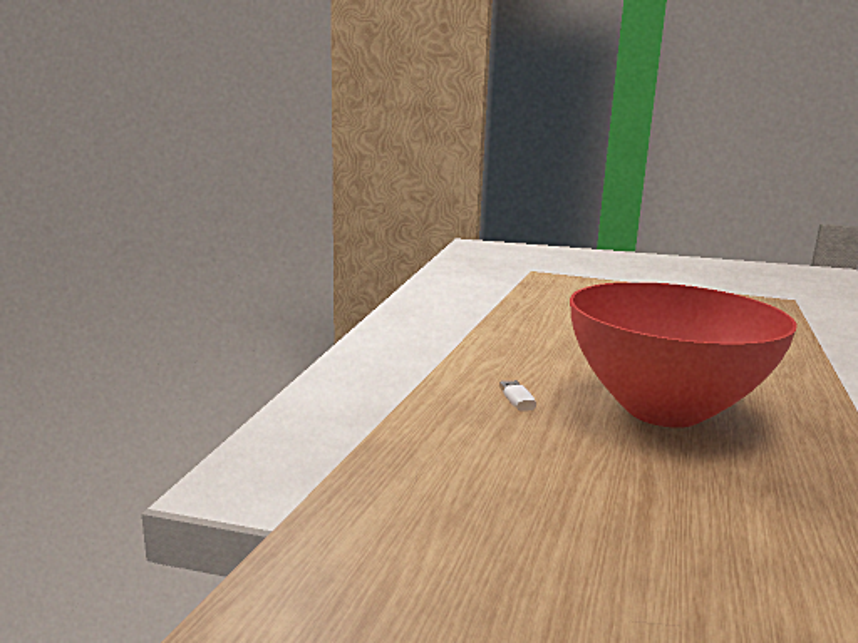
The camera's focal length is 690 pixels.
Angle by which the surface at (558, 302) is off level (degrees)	0
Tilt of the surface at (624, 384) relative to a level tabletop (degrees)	56
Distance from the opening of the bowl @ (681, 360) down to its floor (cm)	6.3
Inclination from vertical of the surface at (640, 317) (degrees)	24
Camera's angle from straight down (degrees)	72
